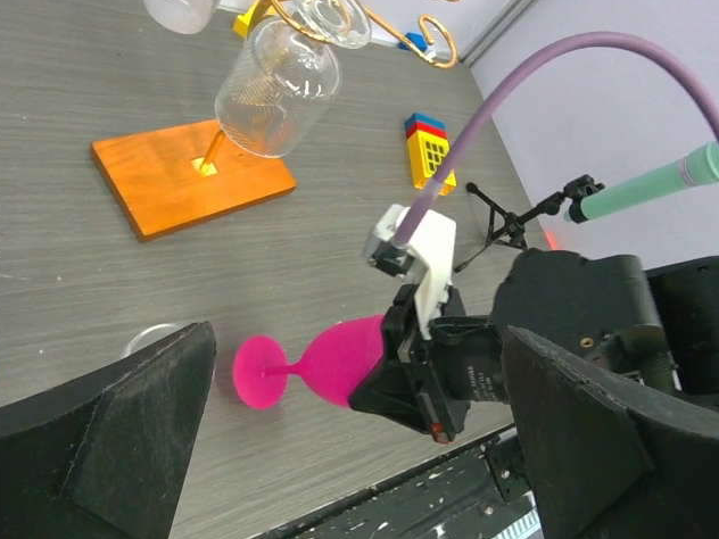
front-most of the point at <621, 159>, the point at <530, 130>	The point at <621, 159>.
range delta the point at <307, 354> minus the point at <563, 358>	33.2 centimeters.
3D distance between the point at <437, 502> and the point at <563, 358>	54.4 centimeters.
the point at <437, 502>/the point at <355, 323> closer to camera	The point at <355, 323>.
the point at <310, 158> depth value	70.7 centimeters.
